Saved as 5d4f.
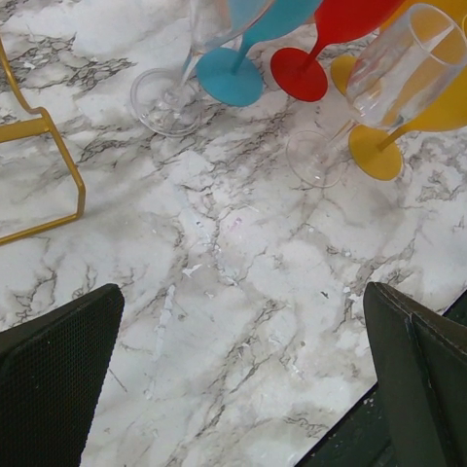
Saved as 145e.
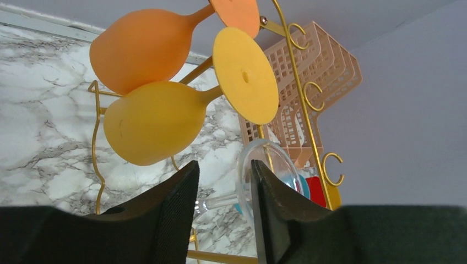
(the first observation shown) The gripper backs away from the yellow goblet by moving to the left.
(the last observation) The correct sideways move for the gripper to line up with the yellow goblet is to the left.
